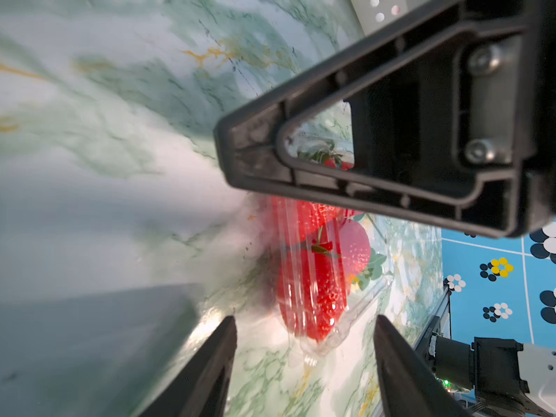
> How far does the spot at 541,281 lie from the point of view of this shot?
51.8 cm
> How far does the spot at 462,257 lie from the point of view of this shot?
62.7 cm
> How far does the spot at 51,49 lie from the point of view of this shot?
7.4 cm
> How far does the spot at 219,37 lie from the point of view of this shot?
11.4 cm
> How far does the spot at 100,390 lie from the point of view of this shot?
8.4 cm
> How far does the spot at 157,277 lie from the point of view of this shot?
9.6 cm
